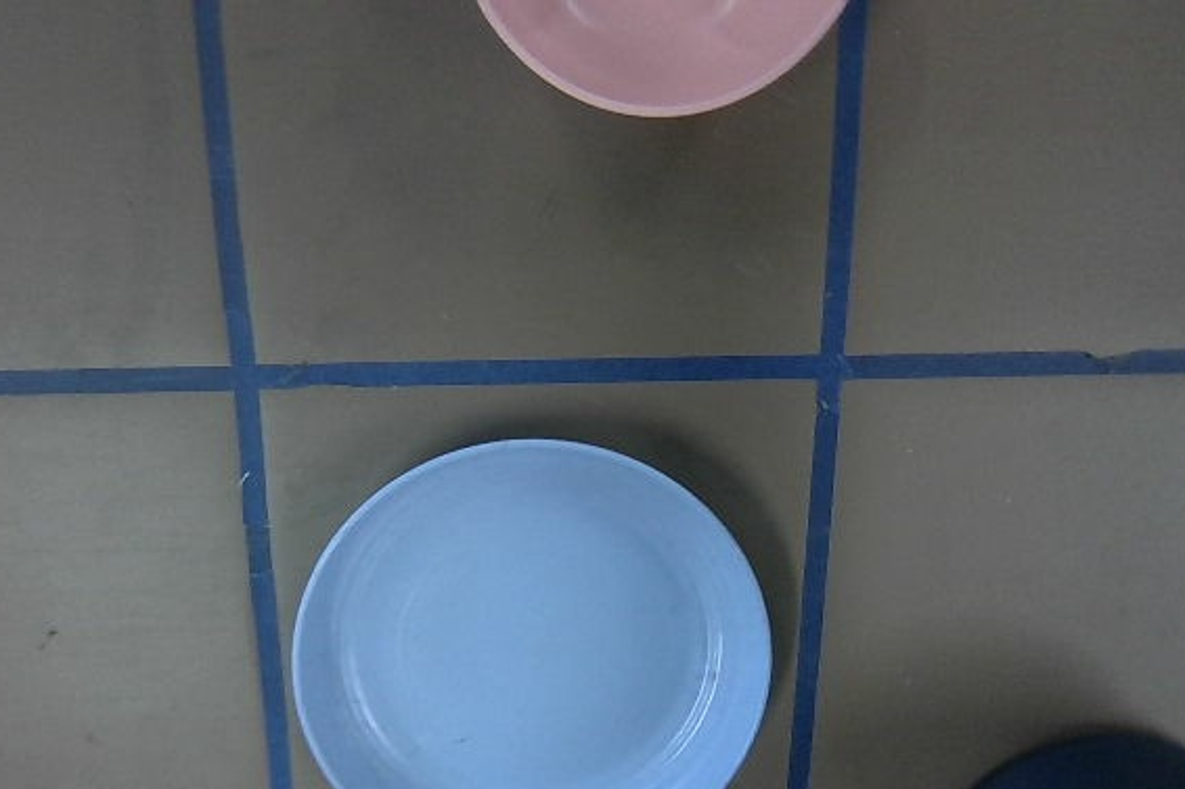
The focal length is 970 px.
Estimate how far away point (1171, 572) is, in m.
0.425
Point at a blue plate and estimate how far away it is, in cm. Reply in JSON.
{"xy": [530, 654], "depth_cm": 42.9}
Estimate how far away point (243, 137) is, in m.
0.369
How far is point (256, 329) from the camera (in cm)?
39.0
